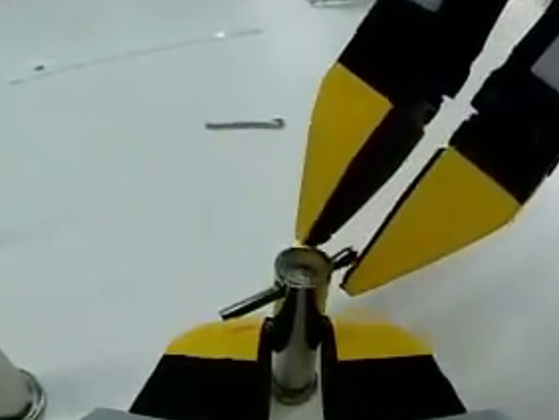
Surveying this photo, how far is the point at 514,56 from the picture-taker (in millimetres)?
73

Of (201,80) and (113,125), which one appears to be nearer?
(113,125)

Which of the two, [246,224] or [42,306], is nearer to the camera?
[42,306]

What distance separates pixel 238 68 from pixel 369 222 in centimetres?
21.8

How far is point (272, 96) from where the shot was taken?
31.4 cm

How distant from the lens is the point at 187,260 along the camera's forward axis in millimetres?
181

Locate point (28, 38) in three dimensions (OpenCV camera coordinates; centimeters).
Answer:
(-31.8, -19.8, 42.5)

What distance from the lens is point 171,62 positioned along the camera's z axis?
0.363 m

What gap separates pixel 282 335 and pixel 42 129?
23.9 cm

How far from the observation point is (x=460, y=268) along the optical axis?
0.181 m

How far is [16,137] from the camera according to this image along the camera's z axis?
0.249m

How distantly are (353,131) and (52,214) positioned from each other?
0.555ft

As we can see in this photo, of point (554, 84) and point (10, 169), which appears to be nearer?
point (554, 84)

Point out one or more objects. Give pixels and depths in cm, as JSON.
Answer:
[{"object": "loose cotter pin", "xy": [246, 127], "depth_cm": 27.3}, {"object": "short metal pin", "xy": [300, 314], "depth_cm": 10.3}]

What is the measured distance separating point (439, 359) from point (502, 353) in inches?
1.10

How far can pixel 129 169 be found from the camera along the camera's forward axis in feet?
0.757

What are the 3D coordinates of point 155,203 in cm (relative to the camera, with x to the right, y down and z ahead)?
(-6.3, -0.2, 20.9)

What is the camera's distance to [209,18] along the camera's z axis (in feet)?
1.604
